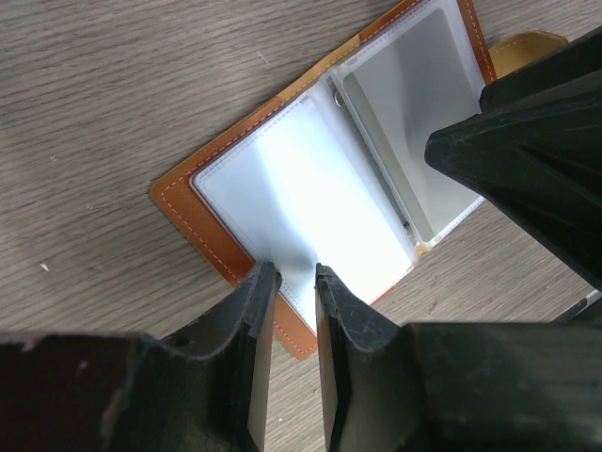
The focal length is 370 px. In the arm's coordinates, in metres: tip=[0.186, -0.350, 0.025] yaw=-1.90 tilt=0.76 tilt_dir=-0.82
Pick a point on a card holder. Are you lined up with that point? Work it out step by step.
Card holder: at (310, 183)
Spot straight below the gripper: (289, 270)
Error right in the image ~ 0.009 m
Error up in the image ~ 0.036 m
Image right, in the arm's axes = (cos(yaw), sin(yaw)) = (cos(-1.90), sin(-1.90)) = (-0.323, -0.946)
Image up, in the arm's axes = (-sin(yaw), cos(yaw)) = (0.946, -0.323)
Move = error right * image right + error up * image up = 0.009 * (-0.323, -0.946) + 0.036 * (0.946, -0.323) = (0.031, -0.020) m
New position = tip + move = (0.186, -0.350) + (0.031, -0.020) = (0.217, -0.370) m
Distance to move = sqrt(0.031**2 + (-0.020)**2) = 0.037 m
Lined up (within 0.02 m)? 0.037 >= 0.02, so no
